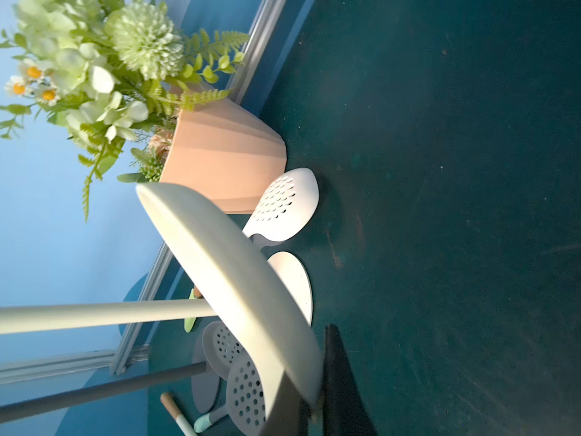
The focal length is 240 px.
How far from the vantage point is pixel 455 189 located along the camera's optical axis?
0.699 feet

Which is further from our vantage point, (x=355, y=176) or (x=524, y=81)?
(x=355, y=176)

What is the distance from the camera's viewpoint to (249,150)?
37.4 cm

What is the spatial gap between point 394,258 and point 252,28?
1.534 feet

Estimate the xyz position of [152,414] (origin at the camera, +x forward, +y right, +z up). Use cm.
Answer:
(67.9, -35.1, -46.8)

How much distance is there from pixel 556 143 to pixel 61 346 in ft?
3.665

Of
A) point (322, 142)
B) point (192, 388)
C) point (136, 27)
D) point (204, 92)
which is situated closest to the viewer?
point (136, 27)

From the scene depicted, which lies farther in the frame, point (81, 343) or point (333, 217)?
point (81, 343)

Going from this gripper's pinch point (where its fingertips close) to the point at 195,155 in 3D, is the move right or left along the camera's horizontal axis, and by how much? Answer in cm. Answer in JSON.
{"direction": "left", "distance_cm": 13.4}

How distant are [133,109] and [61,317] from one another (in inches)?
7.55

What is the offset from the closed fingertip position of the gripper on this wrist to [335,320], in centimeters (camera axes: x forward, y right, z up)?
(19.4, 4.3, -6.6)

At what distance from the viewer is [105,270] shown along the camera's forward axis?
0.676 m

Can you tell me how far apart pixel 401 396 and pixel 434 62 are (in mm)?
313

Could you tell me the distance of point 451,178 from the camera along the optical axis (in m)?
0.217

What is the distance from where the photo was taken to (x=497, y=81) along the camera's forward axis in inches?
7.86

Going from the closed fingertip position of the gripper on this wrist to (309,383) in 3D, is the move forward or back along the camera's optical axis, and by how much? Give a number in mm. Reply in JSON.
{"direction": "back", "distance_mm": 25}

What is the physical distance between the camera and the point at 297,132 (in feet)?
1.375

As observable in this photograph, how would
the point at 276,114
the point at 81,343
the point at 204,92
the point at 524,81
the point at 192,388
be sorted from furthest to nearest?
the point at 81,343, the point at 192,388, the point at 276,114, the point at 204,92, the point at 524,81

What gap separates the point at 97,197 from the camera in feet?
1.833

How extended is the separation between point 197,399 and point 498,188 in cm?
58.9

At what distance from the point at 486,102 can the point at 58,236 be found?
2.612 ft

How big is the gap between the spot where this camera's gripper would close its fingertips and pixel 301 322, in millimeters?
24

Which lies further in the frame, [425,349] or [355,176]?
[355,176]

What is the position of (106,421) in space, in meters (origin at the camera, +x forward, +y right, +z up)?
(0.749, -0.509, -0.527)

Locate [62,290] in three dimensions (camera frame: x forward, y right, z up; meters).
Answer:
(0.664, -0.571, -0.169)

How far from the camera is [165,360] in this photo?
0.685 meters

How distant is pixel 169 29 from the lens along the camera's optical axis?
0.253 meters
